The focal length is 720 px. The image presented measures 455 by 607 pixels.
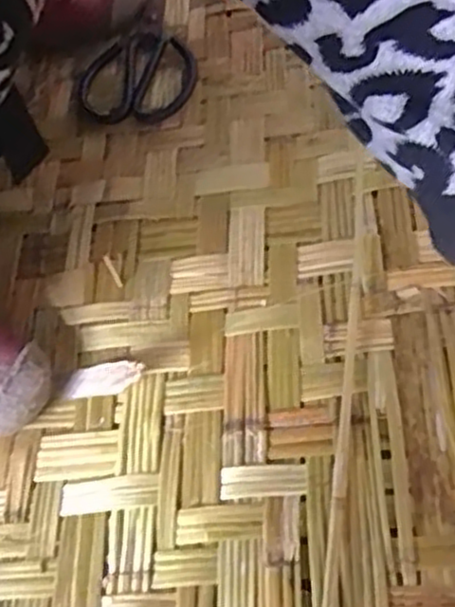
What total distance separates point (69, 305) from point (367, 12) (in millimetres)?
332

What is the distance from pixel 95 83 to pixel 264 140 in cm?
17.2

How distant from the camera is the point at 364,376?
1.422 ft

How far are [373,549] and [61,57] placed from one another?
19.29 inches

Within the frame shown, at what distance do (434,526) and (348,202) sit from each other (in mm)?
226

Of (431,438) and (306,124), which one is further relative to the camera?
(306,124)

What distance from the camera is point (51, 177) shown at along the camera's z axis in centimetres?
57.9

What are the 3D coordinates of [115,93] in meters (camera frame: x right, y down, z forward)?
(-0.094, -0.177, 0.615)

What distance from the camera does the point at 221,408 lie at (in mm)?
445

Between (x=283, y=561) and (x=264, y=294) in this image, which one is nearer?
(x=283, y=561)

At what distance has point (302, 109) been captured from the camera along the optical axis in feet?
1.83

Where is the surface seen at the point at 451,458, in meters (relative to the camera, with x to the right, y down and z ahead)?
(0.125, 0.086, 0.398)

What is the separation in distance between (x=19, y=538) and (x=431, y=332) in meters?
0.28

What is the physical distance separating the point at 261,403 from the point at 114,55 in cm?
35.9

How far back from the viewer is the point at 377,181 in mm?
500

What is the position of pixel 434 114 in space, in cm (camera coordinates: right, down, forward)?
(7.1, -6.5, 24.4)

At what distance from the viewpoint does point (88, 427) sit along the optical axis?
46.5 cm

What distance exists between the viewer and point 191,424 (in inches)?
17.48

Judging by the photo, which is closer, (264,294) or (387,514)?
(387,514)

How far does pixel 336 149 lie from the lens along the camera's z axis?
1.725ft

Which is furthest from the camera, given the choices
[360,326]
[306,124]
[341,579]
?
[306,124]

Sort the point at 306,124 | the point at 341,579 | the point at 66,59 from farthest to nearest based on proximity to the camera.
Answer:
the point at 66,59
the point at 306,124
the point at 341,579

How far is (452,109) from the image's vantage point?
24.7 centimetres
